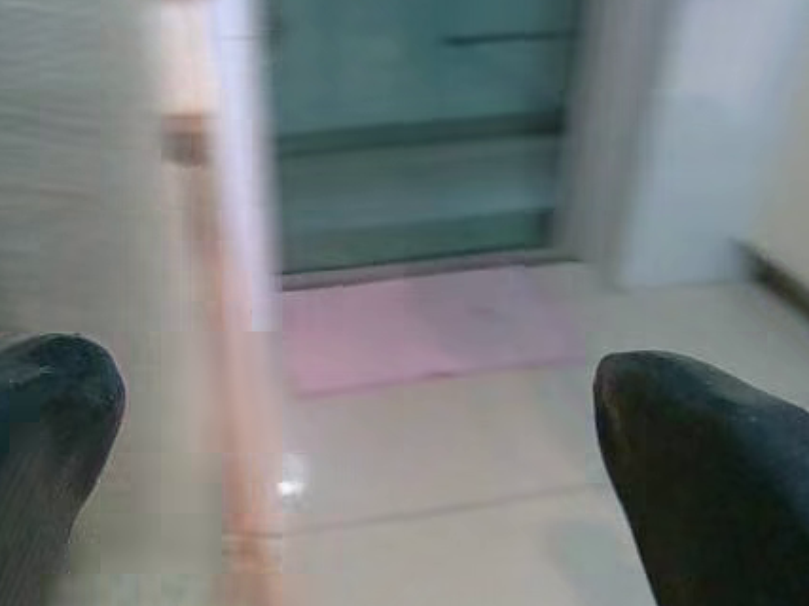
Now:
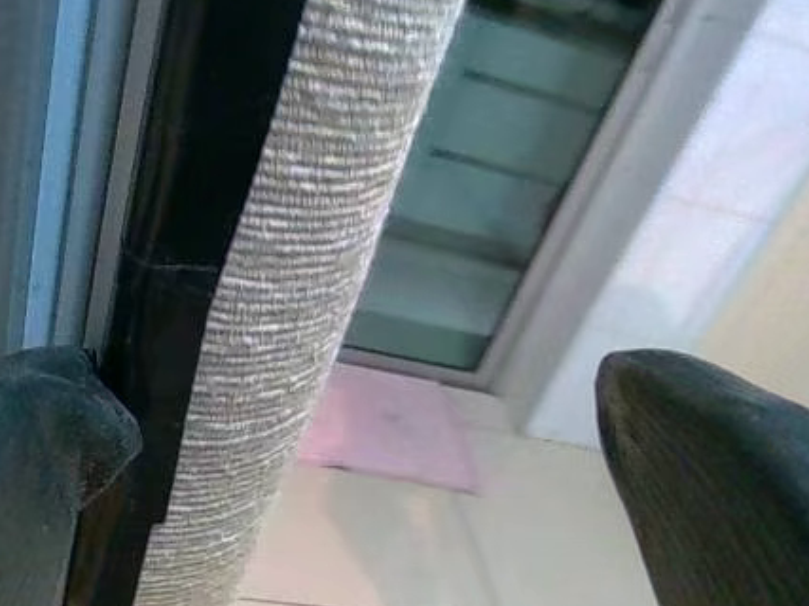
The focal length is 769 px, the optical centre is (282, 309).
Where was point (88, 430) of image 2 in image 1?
on the gripper
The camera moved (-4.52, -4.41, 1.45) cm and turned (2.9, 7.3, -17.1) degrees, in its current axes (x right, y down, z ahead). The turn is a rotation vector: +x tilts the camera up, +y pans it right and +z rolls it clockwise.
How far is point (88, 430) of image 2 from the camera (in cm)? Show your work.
Same point in image 1: it moves with the camera, so can't triangulate
Estimated depth ≈ 9.0 cm
